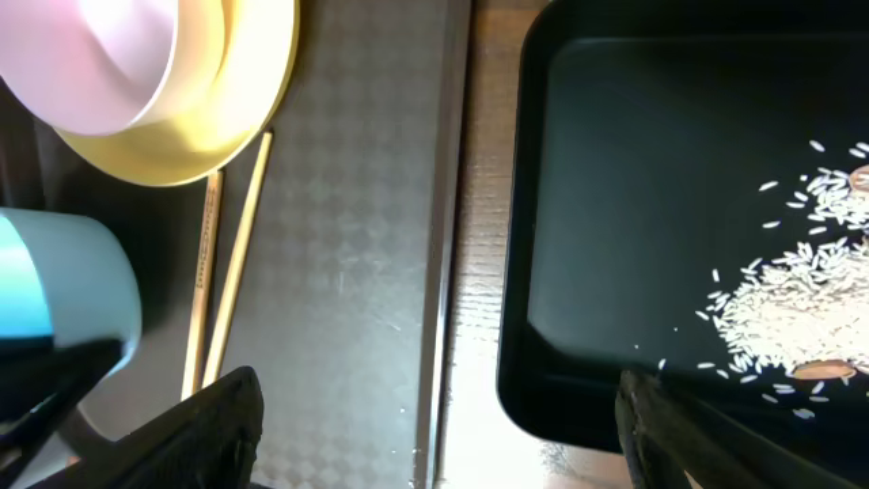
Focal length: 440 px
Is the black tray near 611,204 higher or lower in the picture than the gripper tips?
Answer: Higher.
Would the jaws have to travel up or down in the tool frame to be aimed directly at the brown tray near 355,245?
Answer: Down.
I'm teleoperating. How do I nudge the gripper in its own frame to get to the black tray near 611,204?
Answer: Right 8.4cm, up 0.2cm and forward 12.4cm.
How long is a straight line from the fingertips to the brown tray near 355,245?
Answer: 15.9cm.
